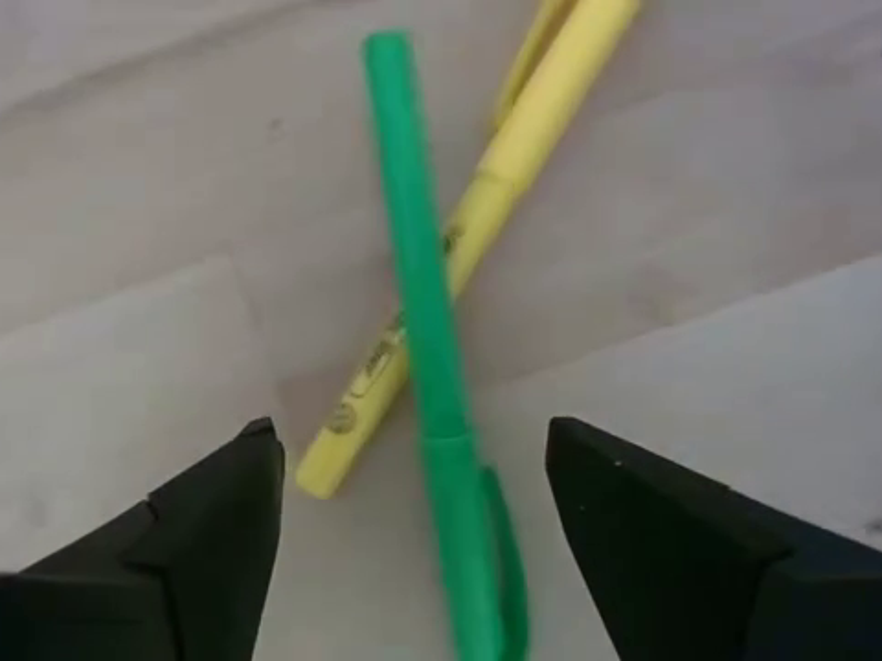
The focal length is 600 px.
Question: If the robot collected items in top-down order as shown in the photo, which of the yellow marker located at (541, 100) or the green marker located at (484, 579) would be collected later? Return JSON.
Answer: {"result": "the green marker"}

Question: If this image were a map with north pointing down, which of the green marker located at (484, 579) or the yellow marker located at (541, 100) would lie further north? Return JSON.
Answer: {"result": "the green marker"}

